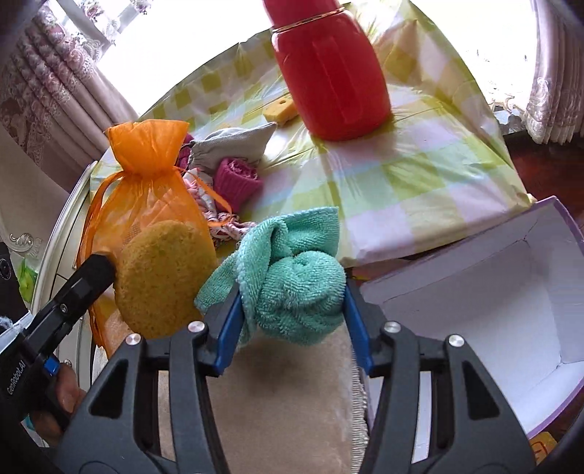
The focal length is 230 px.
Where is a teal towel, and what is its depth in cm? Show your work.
Position in the image: (287, 270)
Opposite edges: (262, 221), (275, 337)
Apparent size = √((275 - 262)² + (337 - 221)²) = 117 px
True size ≈ 5.9 cm
Depth = focal length · true size / apparent size = 230 · 5.9 / 117 = 11.6 cm
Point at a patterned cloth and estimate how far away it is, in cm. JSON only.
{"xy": [434, 177], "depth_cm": 19.9}
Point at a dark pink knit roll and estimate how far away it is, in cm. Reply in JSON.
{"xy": [236, 180], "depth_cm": 26.2}
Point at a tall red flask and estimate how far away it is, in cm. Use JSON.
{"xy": [327, 59], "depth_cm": 17.5}
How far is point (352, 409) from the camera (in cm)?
13.4
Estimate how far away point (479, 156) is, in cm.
17.9
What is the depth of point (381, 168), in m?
0.234
